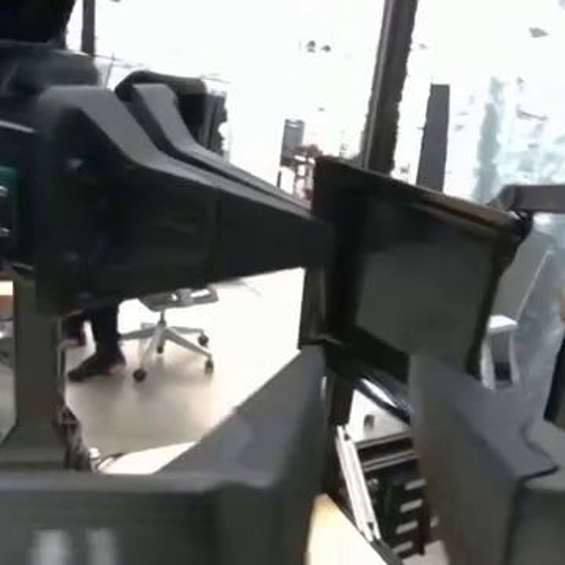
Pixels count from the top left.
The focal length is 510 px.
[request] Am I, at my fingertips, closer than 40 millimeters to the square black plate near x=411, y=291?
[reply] Yes.
